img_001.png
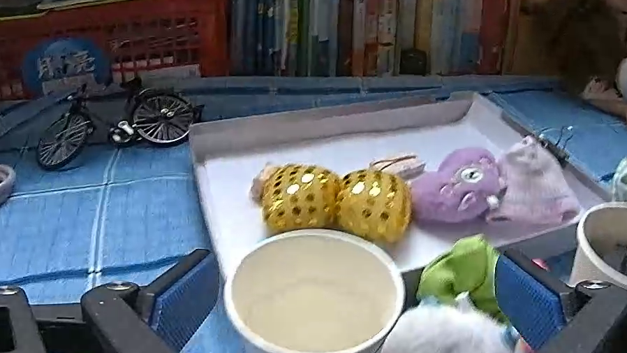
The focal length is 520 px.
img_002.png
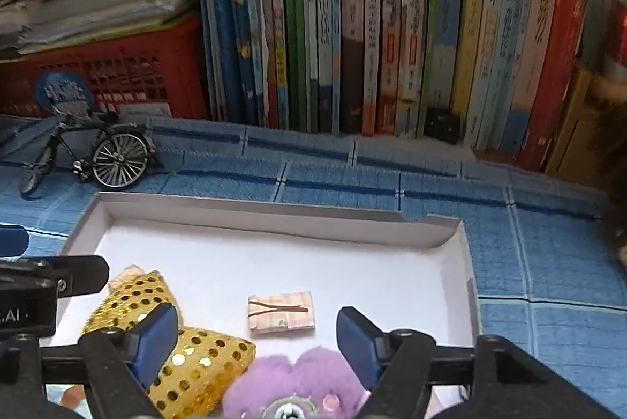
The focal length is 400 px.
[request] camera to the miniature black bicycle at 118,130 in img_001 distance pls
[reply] 476 millimeters.
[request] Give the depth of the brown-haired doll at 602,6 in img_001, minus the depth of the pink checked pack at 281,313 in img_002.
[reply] 351 millimeters.
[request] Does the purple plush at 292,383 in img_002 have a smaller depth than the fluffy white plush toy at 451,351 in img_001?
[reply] Yep.
